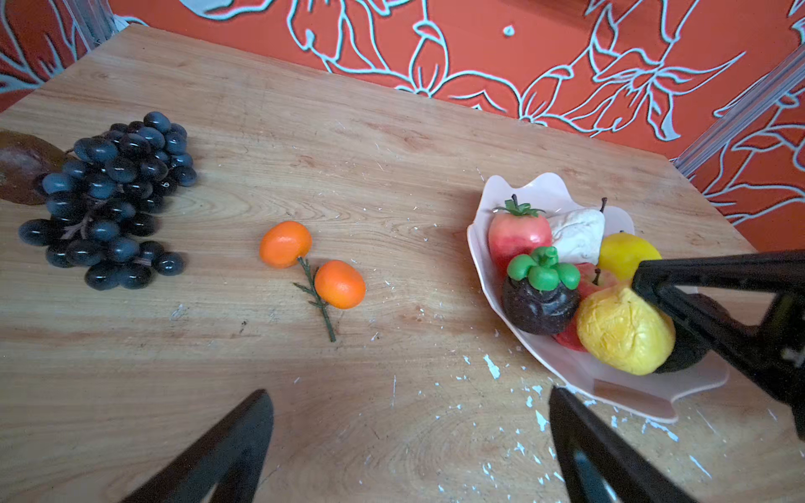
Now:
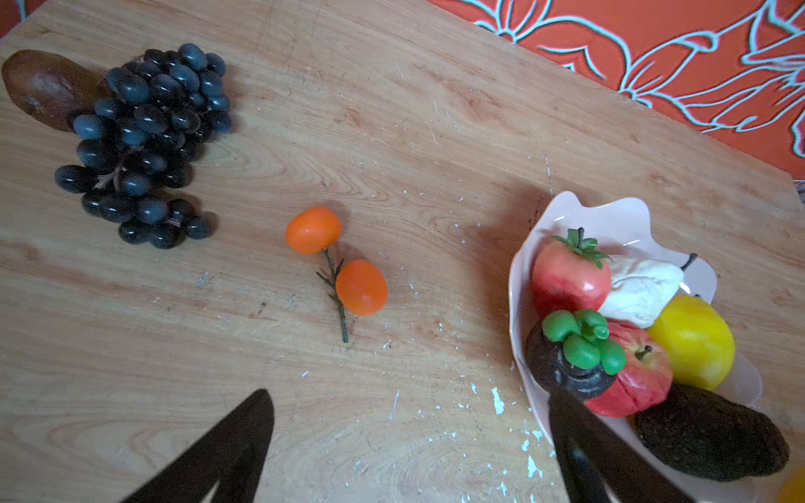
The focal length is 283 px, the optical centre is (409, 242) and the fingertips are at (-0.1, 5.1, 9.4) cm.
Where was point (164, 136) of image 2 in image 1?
[132, 185]
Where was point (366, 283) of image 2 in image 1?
[343, 274]
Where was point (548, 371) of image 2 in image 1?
[524, 308]
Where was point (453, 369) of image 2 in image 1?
[443, 346]
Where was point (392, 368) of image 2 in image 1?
[384, 357]
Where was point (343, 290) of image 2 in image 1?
[323, 284]
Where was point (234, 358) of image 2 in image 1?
[219, 379]
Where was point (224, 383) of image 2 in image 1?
[210, 406]
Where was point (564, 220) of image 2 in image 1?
[501, 198]
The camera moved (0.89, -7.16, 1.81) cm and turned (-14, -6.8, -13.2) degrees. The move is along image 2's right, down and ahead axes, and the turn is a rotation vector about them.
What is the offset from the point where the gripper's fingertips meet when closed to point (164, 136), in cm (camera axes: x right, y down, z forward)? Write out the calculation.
Same point in image 1: (132, 185)
Lens distortion: small
Without the rotation = (132, 185) rotated by (14, 6.8, 13.2) degrees = (194, 58)
Shift in y = 58 - 136 = -78 px
Pixels from centre = 58 - 242 = -184 px
Depth = (focal length * move down - pixels from centre * move ahead) / shift = (283 * (-7.16) - (-184) * 1.81) / (-78) = (-2026.28 - (-333.04)) / (-78) = -1693.24 / (-78) = 21.7 cm
Right of the camera ≈ -18.9 cm
Down from the camera ≈ -7.7 cm
From the fingertips = (right, down, depth) - fingertips = (-18.9, -7.7, 21.7) - (-0.1, 5.1, 9.4) = (-18.8, -12.8, 12.3) cm
Between the fingers? no
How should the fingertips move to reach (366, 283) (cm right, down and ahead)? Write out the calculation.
Same point in image 1: (343, 274)
Lens distortion: small
Without the rotation = (343, 274) rotated by (14, 6.8, 13.2) degrees = (380, 193)
Shift in y = 193 - 283 = -90 px
Pixels from centre = 193 - 242 = -49 px
Depth = (focal length * move down - pixels from centre * move ahead) / shift = (283 * (-7.16) - (-49) * 1.81) / (-90) = (-2026.28 - (-88.69)) / (-90) = -1937.59 / (-90) = 21.5 cm
Right of the camera = (x - centre x) * depth / focal length = (366 - 409) * 21.5 / 283 = -3.3 cm
Down from the camera = (y - centre y) * depth / focal length = (283 - 242) * 21.5 / 283 = 3.1 cm
From the fingertips = (right, down, depth) - fingertips = (-3.3, 3.1, 21.5) - (-0.1, 5.1, 9.4) = (-3.2, -2.0, 12.1) cm
Between the fingers? no
